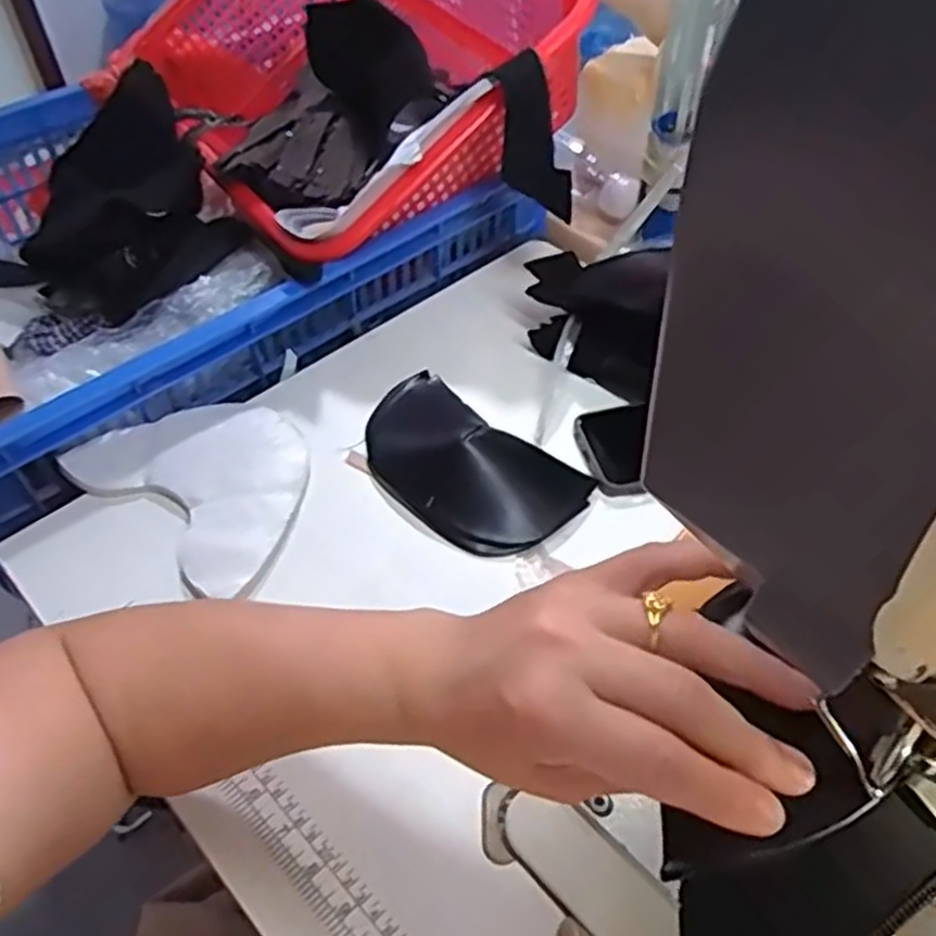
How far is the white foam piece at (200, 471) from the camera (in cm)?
55.9
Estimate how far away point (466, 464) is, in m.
0.542
